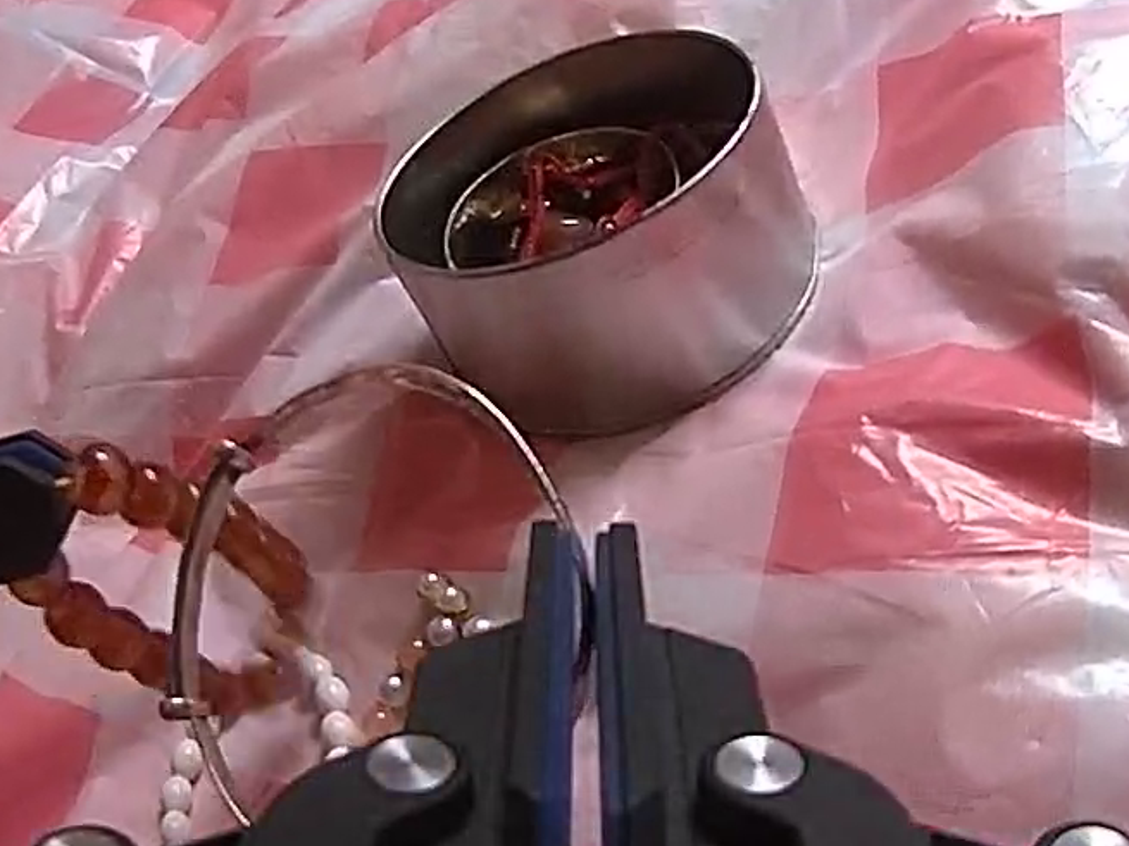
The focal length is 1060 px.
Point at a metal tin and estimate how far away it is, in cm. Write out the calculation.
Position in the image: (631, 329)
Edges: (430, 328), (787, 149)
Size in pixels = sqrt((787 - 430)^2 + (328 - 149)^2) = 399 px
Physical size: about 8.9 cm
Depth = focal length * physical size / size in pixels = 1060 * 8.9 / 399 = 23.6 cm
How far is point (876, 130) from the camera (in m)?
0.267
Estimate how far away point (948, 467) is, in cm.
17.9
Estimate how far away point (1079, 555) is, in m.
0.158
